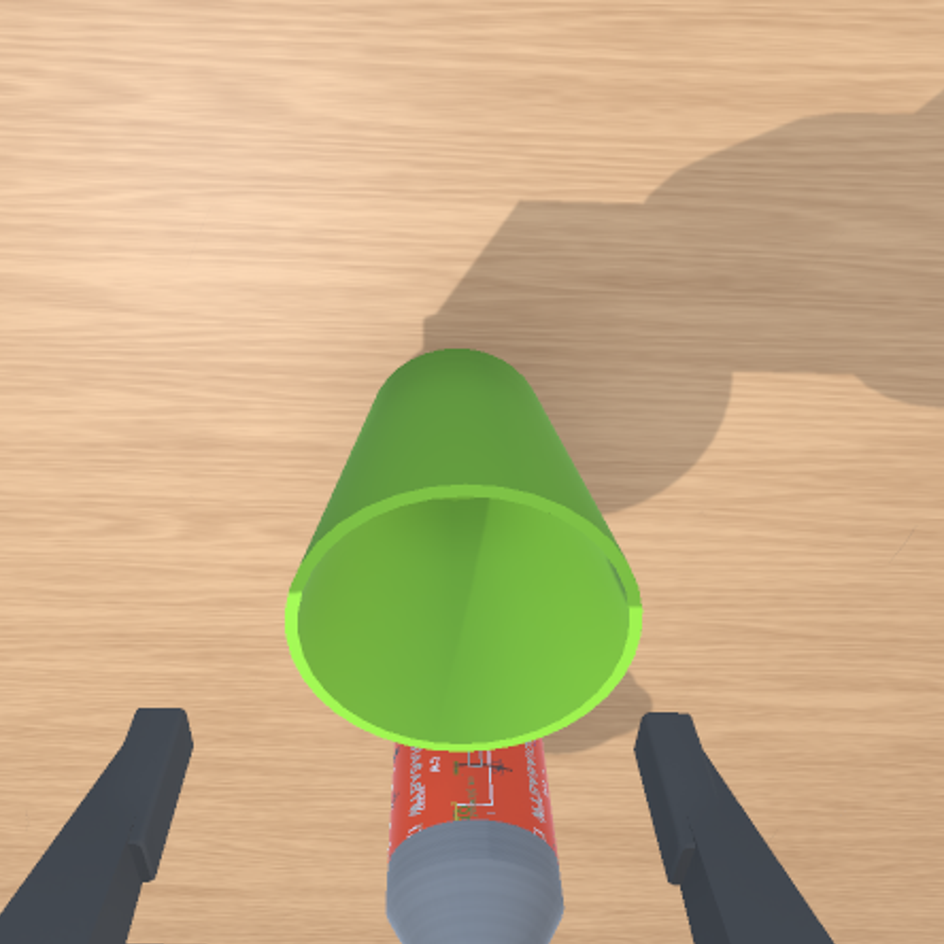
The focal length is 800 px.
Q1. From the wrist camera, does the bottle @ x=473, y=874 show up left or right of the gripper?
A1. right

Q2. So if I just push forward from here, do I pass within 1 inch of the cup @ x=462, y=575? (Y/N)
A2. N

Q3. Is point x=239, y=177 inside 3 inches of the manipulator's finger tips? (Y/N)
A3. N

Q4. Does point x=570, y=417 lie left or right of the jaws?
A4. right

